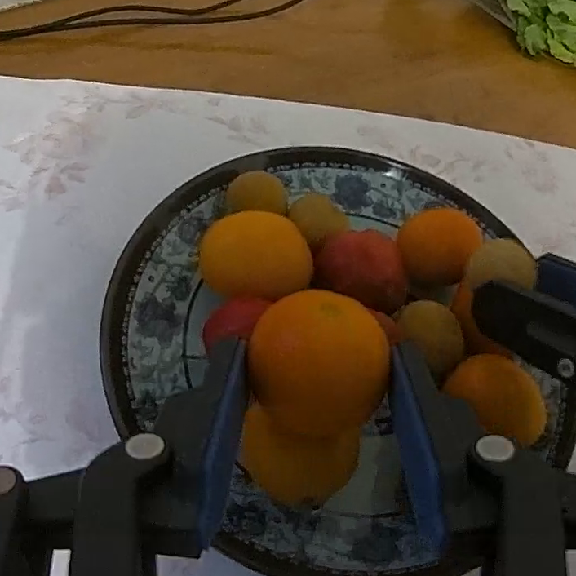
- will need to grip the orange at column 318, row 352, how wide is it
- 1.3 inches
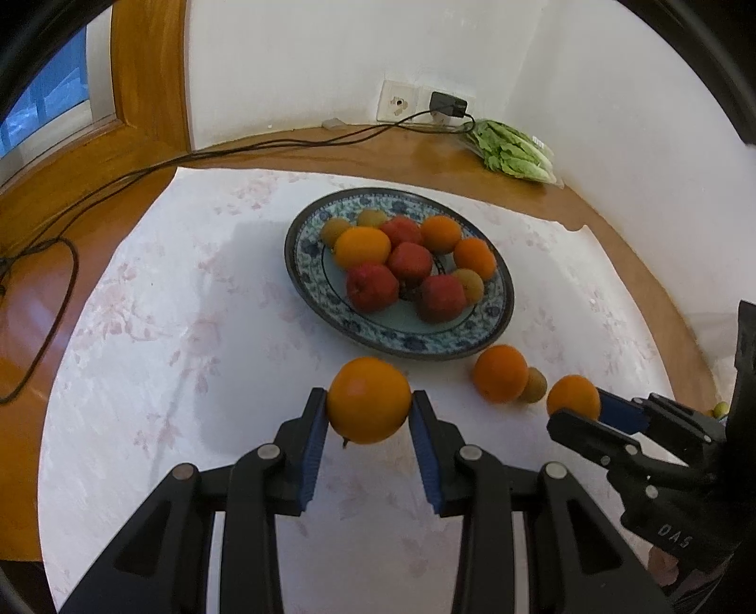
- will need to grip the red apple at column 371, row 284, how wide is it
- 1.2 inches
